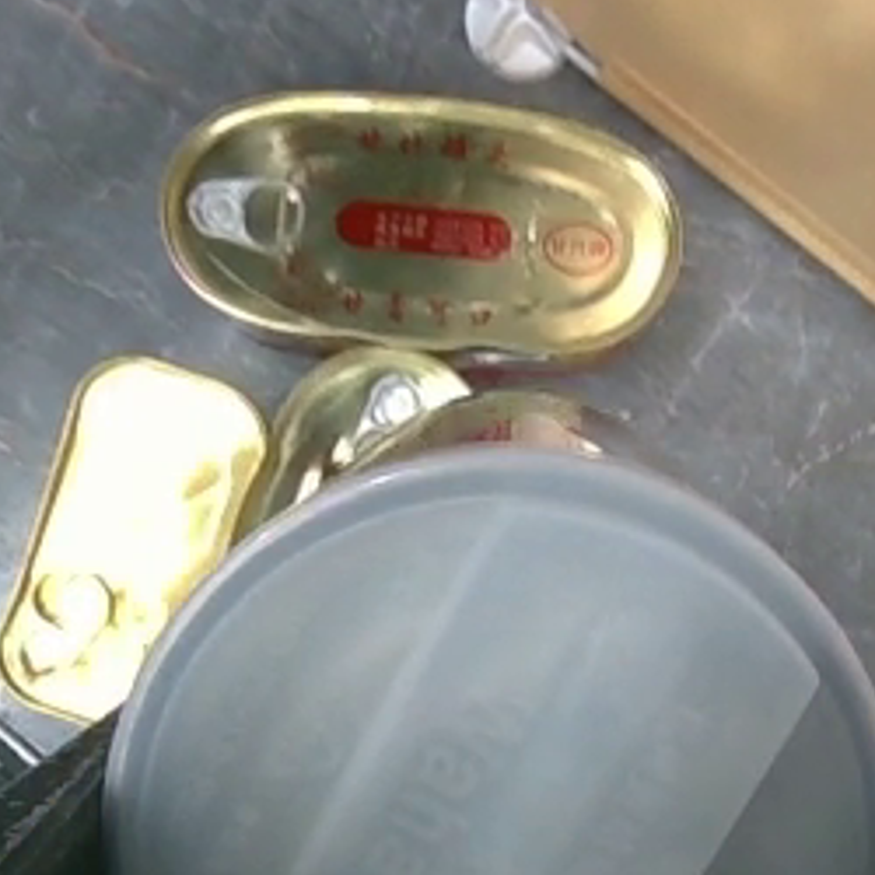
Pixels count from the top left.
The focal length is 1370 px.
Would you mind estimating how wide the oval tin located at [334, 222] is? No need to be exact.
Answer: 0.07 meters
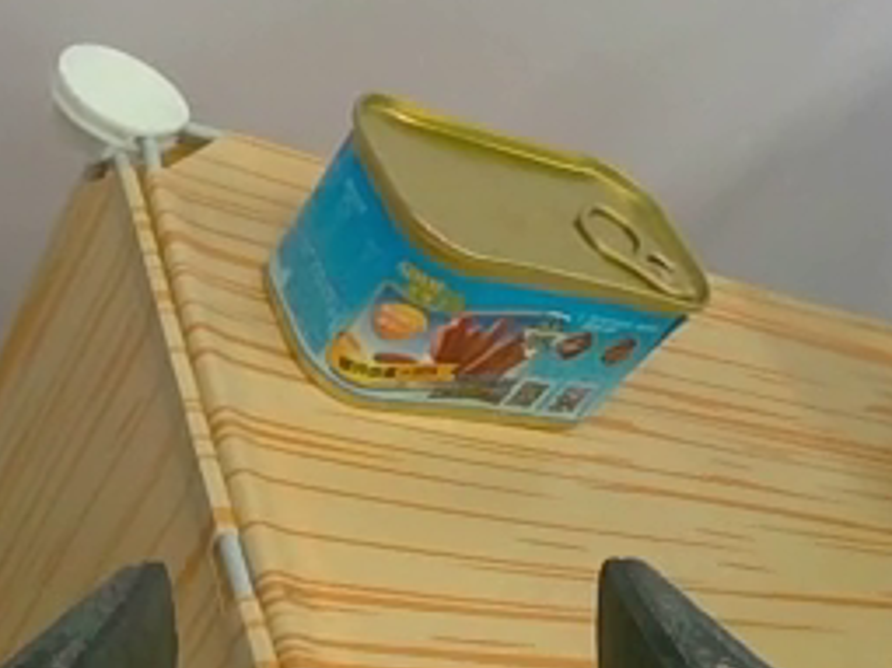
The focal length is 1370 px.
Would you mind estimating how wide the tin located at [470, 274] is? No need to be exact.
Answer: 0.10 meters
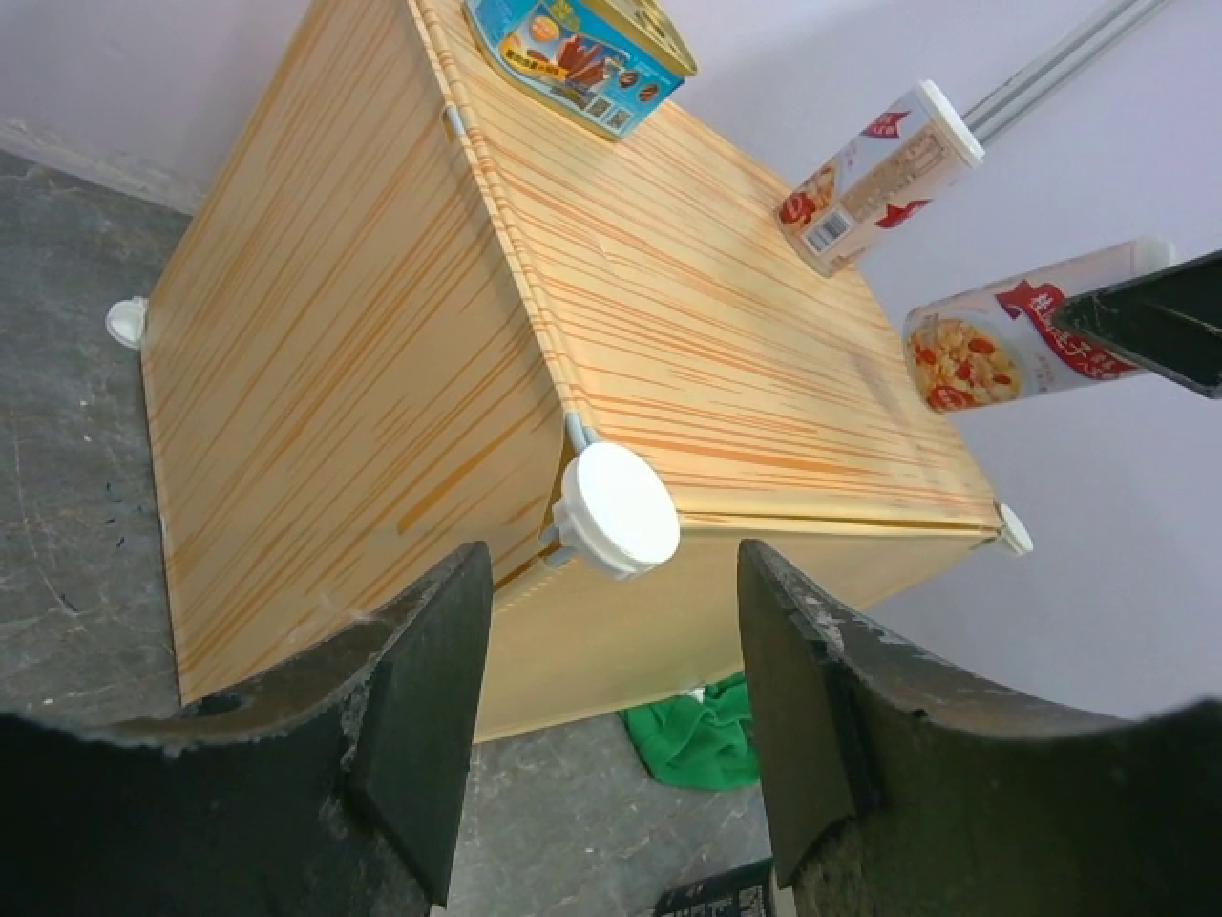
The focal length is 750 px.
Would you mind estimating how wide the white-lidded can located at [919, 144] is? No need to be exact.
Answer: 0.06 meters
